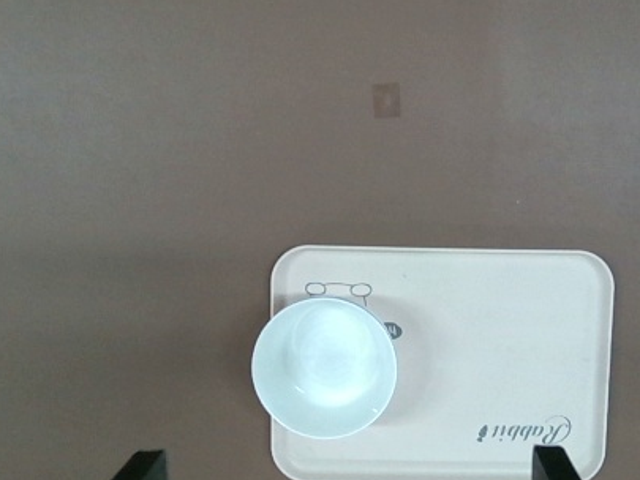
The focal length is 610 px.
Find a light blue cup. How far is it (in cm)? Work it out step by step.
Location: (326, 363)
Edge pixels: (252, 367), (395, 367)
Size in pixels = 395 - 252 = 143 px
True size ≈ 11.9 cm
Depth = focal length × true size / size in pixels = 610 × 11.9 / 143 = 50.8 cm
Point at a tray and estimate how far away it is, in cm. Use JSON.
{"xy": [501, 332], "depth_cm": 55.7}
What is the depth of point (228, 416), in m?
0.565
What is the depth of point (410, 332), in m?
0.557
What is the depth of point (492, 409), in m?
0.563
